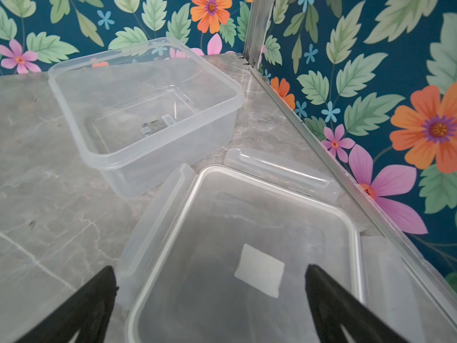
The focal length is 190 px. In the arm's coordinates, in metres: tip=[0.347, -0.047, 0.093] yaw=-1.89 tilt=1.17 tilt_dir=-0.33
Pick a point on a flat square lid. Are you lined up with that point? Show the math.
Flat square lid: pixel (249, 237)
Spot straight below the gripper: (203, 302)
Gap right in the image ≈ 0.045 m
Gap up in the image ≈ 0.052 m
Image right, in the arm's axes = (cos(yaw), sin(yaw)) = (cos(-1.89), sin(-1.89)) = (-0.314, -0.949)
Image up, in the arm's axes = (-sin(yaw), cos(yaw)) = (0.949, -0.314)
Move = gap right × image right + gap up × image up = 0.045 × (-0.314, -0.949) + 0.052 × (0.949, -0.314) = (0.035, -0.059) m
Goal = tip + move = (0.347, -0.047) + (0.035, -0.059) = (0.382, -0.106) m
Distance to move = √(0.035² + (-0.059)²) = 0.069 m
Lined up (within 0.02 m)? 0.069 ≥ 0.02, so no
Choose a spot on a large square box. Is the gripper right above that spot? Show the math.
Large square box: pixel (148, 118)
Spot straight below the gripper: (203, 302)
Gap right in the image ≈ -0.085 m
Gap up in the image ≈ 0.216 m
Image right, in the arm's axes = (cos(yaw), sin(yaw)) = (cos(-1.89), sin(-1.89)) = (-0.314, -0.949)
Image up, in the arm's axes = (-sin(yaw), cos(yaw)) = (0.949, -0.314)
Move = gap right × image right + gap up × image up = -0.085 × (-0.314, -0.949) + 0.216 × (0.949, -0.314) = (0.232, 0.013) m
Goal = tip + move = (0.347, -0.047) + (0.232, 0.013) = (0.579, -0.034) m
Distance to move = √(0.232² + 0.013²) = 0.232 m
Lined up (within 0.02 m)? 0.232 ≥ 0.02, so no
